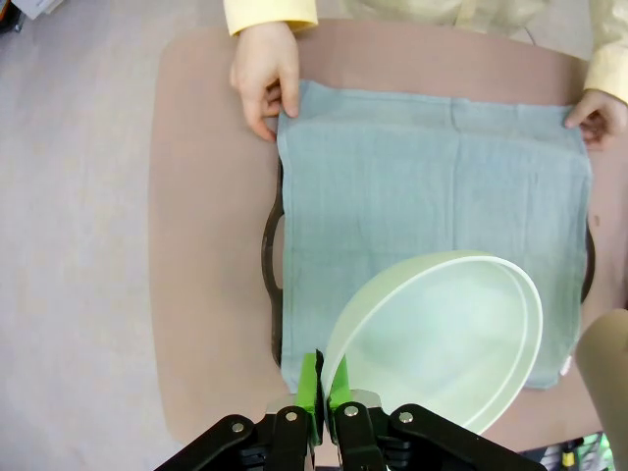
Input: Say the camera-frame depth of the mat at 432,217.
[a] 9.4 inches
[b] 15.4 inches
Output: [b] 15.4 inches
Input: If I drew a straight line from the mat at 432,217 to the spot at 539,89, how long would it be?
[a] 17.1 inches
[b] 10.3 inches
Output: [b] 10.3 inches
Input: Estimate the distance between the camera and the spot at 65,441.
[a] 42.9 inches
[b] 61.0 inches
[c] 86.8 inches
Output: [a] 42.9 inches
